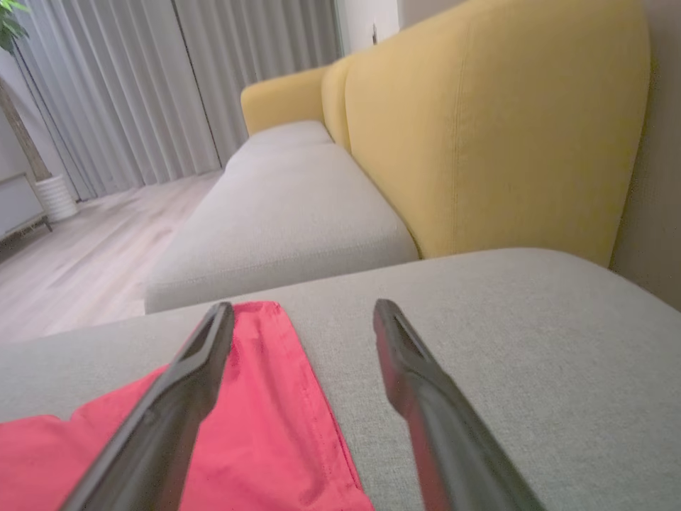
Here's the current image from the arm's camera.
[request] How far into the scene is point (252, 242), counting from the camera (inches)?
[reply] About 27.5 in
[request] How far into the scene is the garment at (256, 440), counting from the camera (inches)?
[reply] About 9.8 in
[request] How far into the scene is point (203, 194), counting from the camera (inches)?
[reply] About 110.1 in
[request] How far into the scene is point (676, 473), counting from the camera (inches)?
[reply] About 8.3 in
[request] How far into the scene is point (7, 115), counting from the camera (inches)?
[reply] About 101.1 in
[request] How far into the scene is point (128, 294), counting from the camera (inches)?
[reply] About 54.3 in
